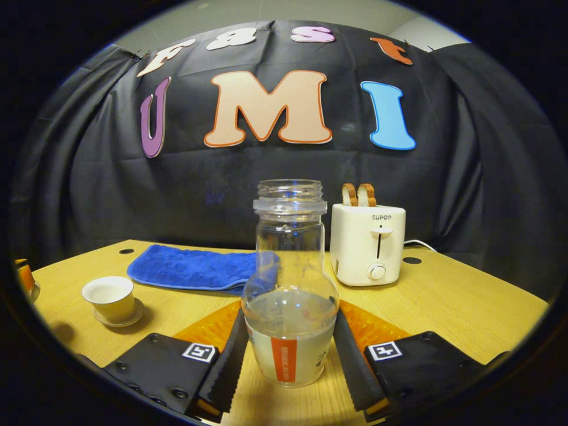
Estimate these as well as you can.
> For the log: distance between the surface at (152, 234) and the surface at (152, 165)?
295mm.
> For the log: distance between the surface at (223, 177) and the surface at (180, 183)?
164mm.
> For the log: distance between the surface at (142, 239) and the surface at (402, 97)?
1178mm.
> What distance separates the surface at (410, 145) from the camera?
474mm.
